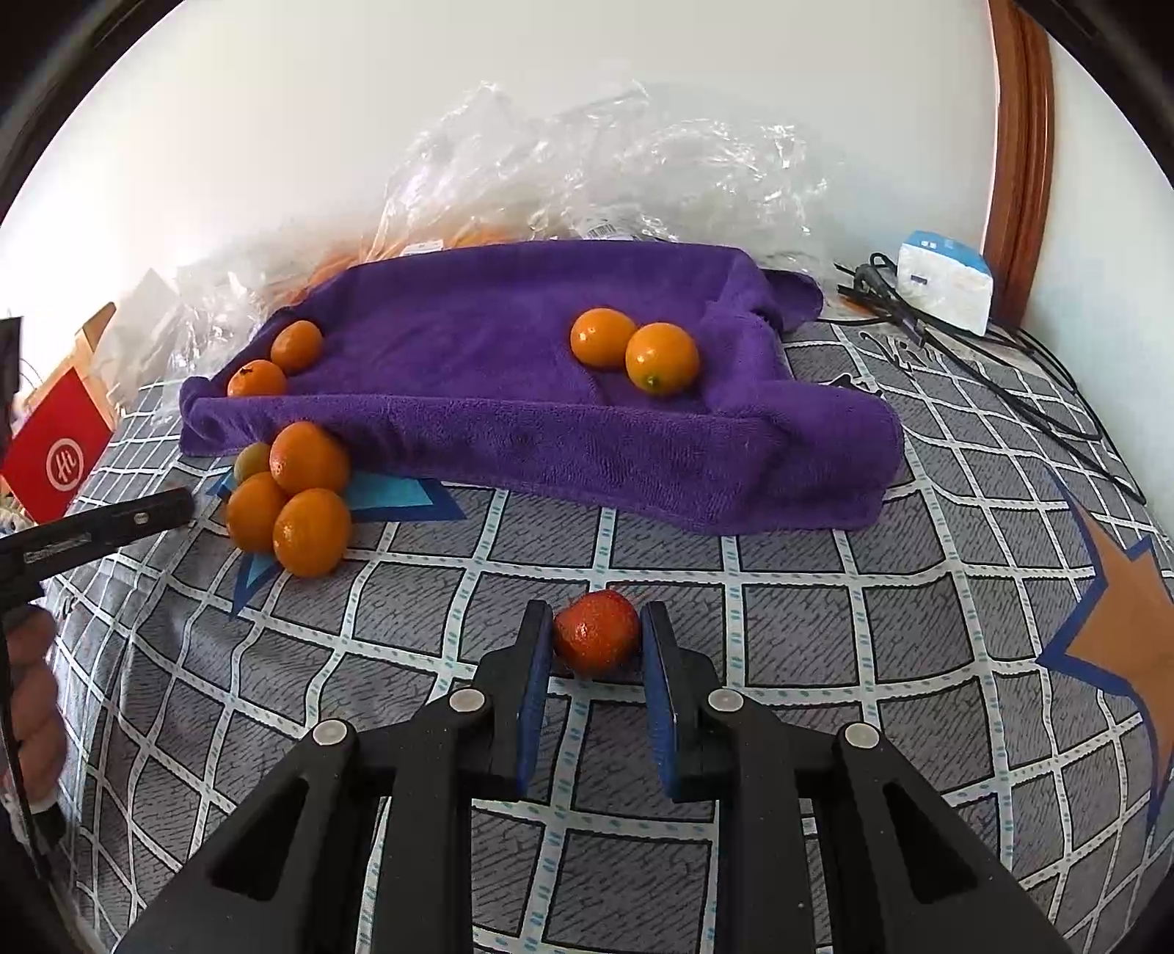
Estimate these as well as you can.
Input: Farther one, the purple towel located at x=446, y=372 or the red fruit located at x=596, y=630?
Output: purple towel
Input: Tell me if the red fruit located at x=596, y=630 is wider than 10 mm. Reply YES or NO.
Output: YES
